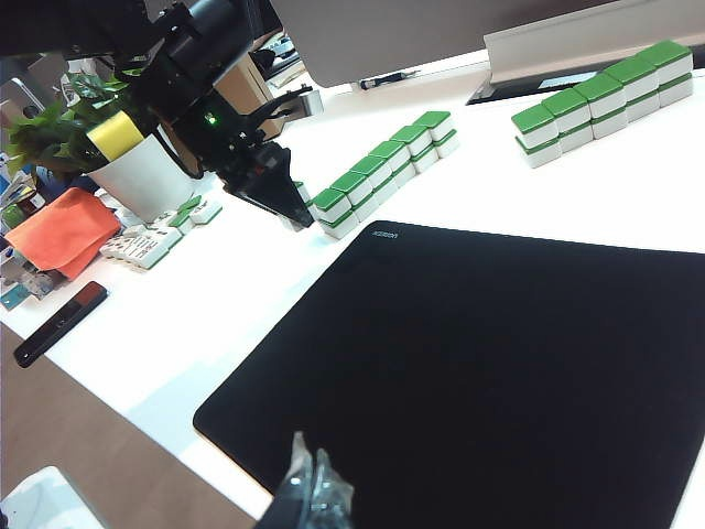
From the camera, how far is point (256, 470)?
379 mm, roughly.
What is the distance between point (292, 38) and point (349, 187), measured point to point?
They're about 539 mm apart.
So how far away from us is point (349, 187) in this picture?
577 mm or so.
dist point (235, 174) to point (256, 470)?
Estimated: 268 mm.
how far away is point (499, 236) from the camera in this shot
Around 454 mm.
